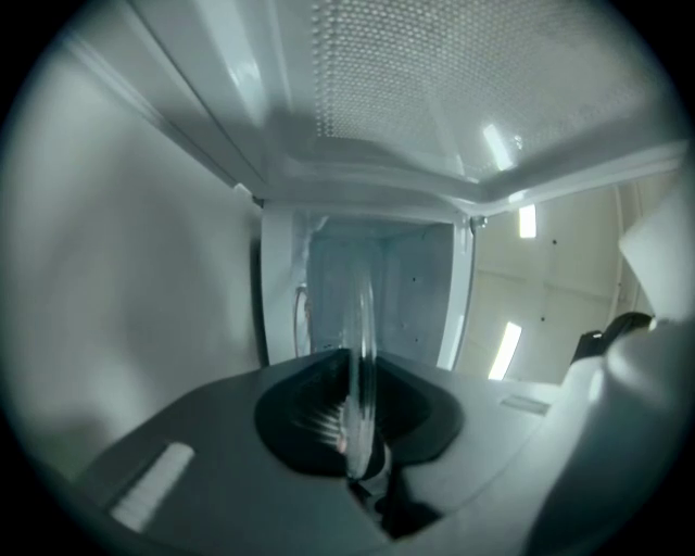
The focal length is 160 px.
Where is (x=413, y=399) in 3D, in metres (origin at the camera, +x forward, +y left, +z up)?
(0.060, -0.030, -0.057)

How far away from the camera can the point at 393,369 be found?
0.253 ft

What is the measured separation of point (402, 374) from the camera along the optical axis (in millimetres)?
72

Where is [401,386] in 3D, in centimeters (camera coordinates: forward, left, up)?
(6.8, -2.6, -5.5)

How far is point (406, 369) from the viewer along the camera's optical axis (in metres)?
0.07

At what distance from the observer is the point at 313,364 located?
7.9cm

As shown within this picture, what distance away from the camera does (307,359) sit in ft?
0.28

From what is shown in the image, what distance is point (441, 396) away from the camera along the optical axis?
51mm

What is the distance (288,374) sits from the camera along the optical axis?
0.07 metres

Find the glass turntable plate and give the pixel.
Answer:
(361, 326)

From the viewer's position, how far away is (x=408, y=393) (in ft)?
0.21
